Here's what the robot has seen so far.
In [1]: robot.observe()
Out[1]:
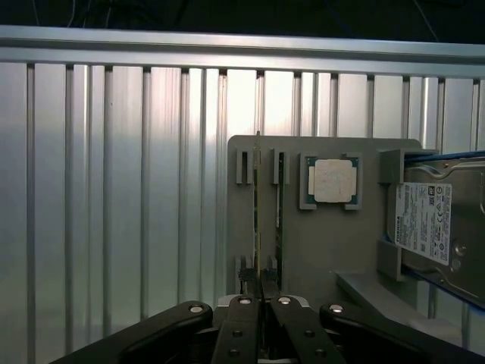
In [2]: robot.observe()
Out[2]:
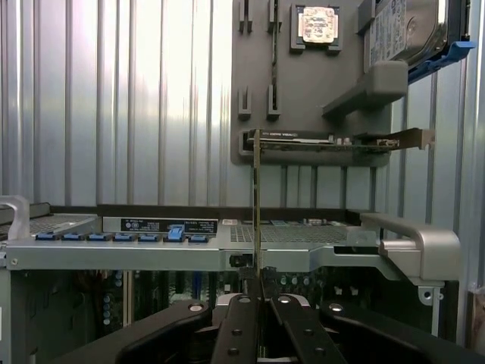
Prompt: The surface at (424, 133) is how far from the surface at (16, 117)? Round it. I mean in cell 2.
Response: 18 inches.

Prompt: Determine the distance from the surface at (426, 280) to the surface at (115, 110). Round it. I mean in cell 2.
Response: 15 inches.

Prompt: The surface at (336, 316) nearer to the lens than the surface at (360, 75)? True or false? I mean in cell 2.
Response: True.

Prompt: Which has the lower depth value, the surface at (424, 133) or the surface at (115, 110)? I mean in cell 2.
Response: The surface at (424, 133).

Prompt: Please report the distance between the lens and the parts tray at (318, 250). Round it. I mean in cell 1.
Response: 12 inches.

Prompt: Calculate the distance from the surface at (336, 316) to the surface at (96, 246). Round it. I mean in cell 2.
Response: 7 inches.

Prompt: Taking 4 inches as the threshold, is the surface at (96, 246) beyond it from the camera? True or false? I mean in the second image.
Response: True.

